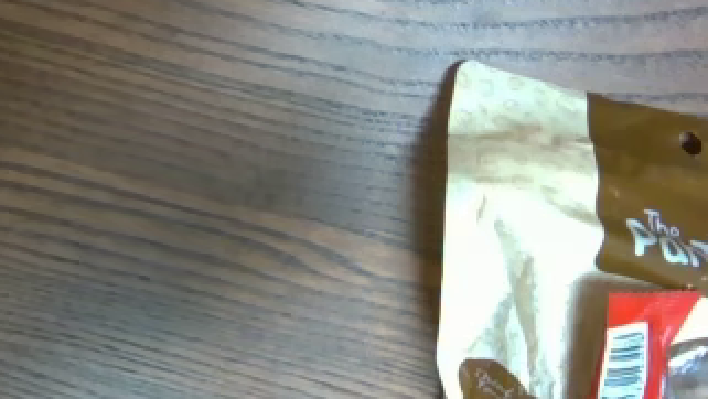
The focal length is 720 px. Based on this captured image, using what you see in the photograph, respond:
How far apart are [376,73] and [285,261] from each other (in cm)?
6.9

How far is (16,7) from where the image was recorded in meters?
0.213

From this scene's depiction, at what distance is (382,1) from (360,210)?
0.224ft

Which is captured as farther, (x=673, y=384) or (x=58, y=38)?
(x=673, y=384)

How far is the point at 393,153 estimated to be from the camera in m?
0.242

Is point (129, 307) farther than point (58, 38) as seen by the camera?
Yes

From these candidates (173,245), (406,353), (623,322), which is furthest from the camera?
(406,353)

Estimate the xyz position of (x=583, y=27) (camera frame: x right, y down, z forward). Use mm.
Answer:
(71, -55, 243)

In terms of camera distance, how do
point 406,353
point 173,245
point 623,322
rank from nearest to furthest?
point 623,322, point 173,245, point 406,353

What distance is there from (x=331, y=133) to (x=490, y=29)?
2.35 inches

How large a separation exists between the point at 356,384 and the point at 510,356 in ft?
0.185

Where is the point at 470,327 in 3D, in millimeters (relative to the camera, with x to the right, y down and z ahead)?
(35, 40, 237)

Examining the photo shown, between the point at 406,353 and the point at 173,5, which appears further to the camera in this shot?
the point at 406,353

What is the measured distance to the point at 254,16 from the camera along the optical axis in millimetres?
226

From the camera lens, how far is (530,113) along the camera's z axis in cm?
24.1

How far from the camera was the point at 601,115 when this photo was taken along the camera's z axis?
245 millimetres

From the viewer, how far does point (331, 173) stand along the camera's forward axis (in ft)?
0.790

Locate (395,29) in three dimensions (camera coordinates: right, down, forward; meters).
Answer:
(0.012, -0.054, 0.234)

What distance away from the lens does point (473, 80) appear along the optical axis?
0.238 meters

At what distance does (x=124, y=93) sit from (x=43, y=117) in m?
0.029

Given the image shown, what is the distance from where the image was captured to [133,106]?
22.6cm

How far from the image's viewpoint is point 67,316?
23.8 centimetres

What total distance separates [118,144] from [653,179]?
0.553ft
